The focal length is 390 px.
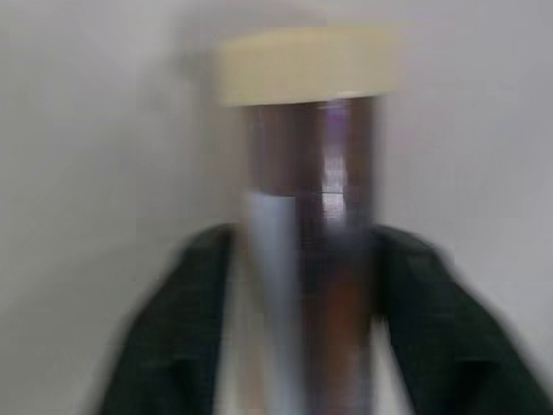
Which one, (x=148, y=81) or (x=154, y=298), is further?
(x=148, y=81)

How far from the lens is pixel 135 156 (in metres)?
0.098

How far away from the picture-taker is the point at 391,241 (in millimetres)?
85

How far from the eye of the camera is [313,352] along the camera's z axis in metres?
0.087

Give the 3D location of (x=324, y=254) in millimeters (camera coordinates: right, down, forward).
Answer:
(10, 9, 81)

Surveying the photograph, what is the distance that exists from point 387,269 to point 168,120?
2.43 inches

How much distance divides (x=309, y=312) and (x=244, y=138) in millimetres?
39

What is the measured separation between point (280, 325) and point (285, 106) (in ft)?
0.153

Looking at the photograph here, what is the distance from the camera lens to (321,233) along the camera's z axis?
0.080 m

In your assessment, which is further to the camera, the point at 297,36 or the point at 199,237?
the point at 199,237

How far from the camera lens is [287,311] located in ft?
0.280

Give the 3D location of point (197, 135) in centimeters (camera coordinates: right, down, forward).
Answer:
(-1.9, -1.8, 9.6)

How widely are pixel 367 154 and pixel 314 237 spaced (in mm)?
20

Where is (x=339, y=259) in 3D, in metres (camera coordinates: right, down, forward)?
(0.013, 0.011, 0.082)

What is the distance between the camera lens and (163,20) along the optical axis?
0.090 meters

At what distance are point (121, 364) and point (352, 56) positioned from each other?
65 mm

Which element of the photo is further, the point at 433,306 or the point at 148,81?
the point at 148,81

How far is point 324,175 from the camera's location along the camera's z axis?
7.8 centimetres

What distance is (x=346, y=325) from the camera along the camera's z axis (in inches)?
3.39

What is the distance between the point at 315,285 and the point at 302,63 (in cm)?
4.3

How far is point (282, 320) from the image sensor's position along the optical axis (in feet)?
0.283
